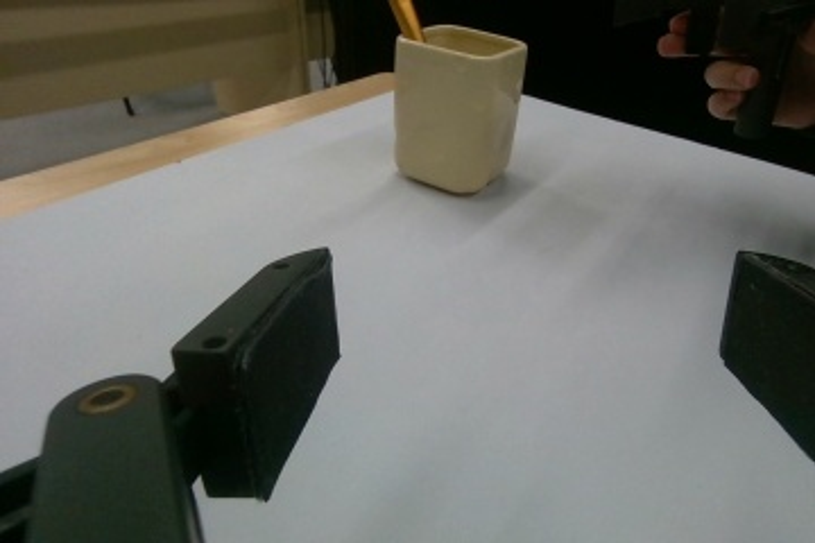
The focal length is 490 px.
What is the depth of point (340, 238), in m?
0.34
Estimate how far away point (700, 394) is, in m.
0.26
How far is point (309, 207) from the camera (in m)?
0.37
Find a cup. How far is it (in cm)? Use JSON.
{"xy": [458, 71], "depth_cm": 34.2}
